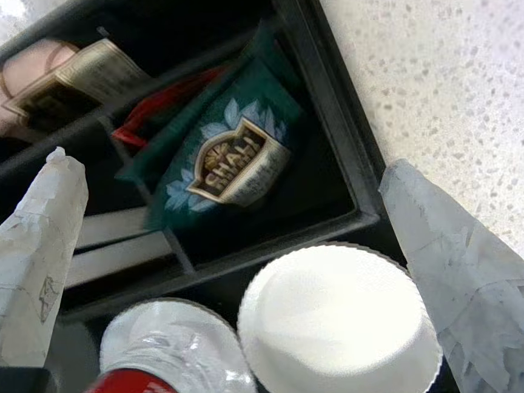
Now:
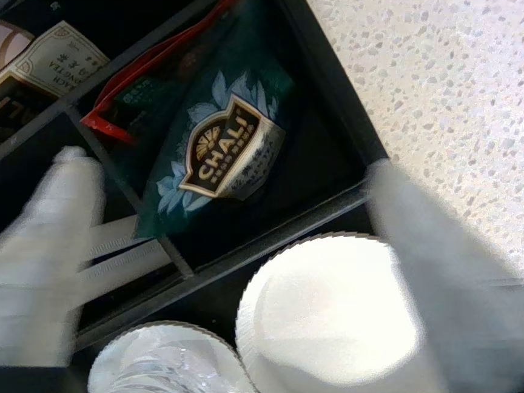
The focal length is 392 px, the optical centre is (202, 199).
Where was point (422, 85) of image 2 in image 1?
[458, 119]
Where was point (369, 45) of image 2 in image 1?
[414, 74]
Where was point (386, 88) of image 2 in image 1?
[423, 117]
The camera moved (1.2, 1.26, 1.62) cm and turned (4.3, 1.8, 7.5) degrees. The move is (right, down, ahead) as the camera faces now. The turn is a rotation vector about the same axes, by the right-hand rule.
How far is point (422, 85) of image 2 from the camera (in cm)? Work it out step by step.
Match in image 1: (458, 119)
Lens distortion: small
Without the rotation = (458, 119) rotated by (-4.3, -1.8, -7.5) degrees = (427, 120)
Shift in y = 120 - 85 = 35 px
Pixels from centre = 120 - 199 = -79 px
Depth = (focal length * move down - pixels from centre * move ahead) / shift = (392 * 1.26 - (-79) * 1.62) / 35 = (493.92 - (-127.98)) / 35 = 621.9 / 35 = 17.8 cm
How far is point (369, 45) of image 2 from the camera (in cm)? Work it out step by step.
Match in image 1: (414, 74)
Lens distortion: small
Without the rotation = (414, 74) rotated by (-4.3, -1.8, -7.5) degrees = (378, 83)
Shift in y = 83 - 45 = 38 px
Pixels from centre = 83 - 199 = -116 px
Depth = (focal length * move down - pixels from centre * move ahead) / shift = (392 * 1.26 - (-116) * 1.62) / 38 = (493.92 - (-187.92)) / 38 = 681.84 / 38 = 17.9 cm
